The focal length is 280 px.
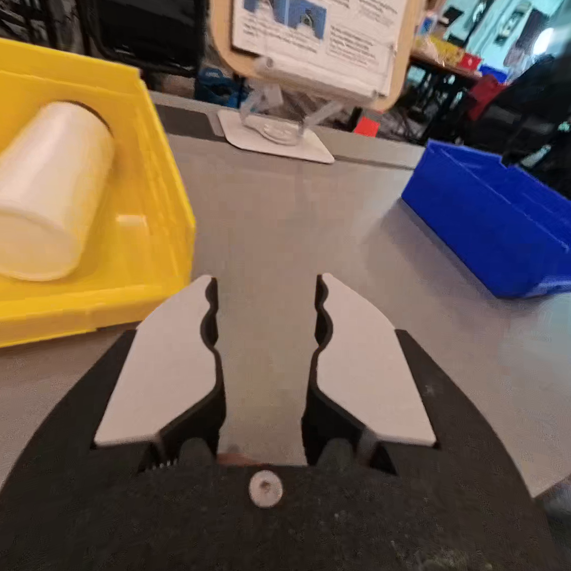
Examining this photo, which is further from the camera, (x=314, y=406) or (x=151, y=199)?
(x=151, y=199)

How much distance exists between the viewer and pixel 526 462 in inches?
9.93

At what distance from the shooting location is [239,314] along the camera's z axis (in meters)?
0.26

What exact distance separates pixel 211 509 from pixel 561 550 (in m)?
0.40

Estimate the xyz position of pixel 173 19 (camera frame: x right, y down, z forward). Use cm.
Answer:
(-53.2, -124.5, 131.8)

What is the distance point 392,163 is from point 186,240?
2.149 ft

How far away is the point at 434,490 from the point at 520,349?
1.333ft

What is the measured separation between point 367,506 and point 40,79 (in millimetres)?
434

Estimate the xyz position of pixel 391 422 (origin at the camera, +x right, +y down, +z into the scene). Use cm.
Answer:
(2.4, 3.2, 6.4)

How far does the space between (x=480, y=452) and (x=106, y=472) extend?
7.7 cm

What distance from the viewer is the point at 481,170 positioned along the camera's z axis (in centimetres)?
60.0

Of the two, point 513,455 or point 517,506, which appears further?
point 513,455

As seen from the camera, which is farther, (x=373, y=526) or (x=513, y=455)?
(x=513, y=455)

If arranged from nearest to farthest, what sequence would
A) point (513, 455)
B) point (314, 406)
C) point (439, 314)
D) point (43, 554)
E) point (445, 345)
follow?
1. point (43, 554)
2. point (314, 406)
3. point (513, 455)
4. point (445, 345)
5. point (439, 314)

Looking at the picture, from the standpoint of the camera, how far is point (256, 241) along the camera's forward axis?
34.0cm

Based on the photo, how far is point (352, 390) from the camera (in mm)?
71

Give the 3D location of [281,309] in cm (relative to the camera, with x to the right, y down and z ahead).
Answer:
(-0.5, 2.6, 28.1)

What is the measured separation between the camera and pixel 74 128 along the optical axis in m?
0.25

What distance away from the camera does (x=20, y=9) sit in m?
1.73

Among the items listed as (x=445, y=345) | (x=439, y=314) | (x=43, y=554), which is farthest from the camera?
(x=439, y=314)

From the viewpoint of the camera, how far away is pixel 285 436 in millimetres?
200

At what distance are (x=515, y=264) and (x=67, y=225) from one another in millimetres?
513

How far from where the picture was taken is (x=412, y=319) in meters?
0.33
